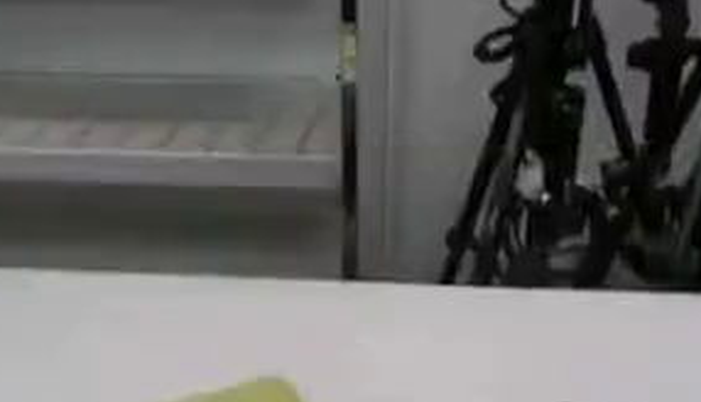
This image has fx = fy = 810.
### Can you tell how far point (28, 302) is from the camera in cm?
The camera sees point (28, 302) at a depth of 51.2 centimeters.

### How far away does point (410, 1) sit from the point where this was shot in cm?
In this image, the depth of point (410, 1) is roughly 135.6 centimeters.

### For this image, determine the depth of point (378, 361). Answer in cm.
The camera is separated from point (378, 361) by 44.5 centimeters.

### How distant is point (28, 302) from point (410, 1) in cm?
Between point (410, 1) and point (28, 302), the distance is 97.6 centimeters.

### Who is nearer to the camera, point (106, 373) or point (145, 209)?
Checking point (106, 373) against point (145, 209), the one with less depth is point (106, 373).

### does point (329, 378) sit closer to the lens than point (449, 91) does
yep

